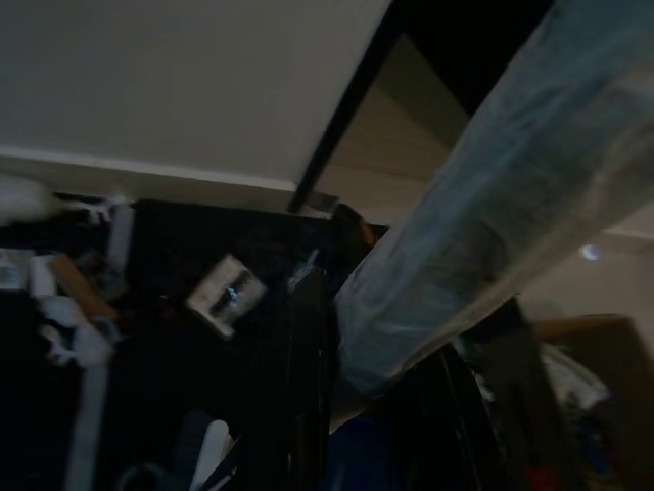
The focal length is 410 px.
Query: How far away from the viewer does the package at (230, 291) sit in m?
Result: 0.626
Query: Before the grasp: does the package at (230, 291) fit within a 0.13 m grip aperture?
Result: Yes
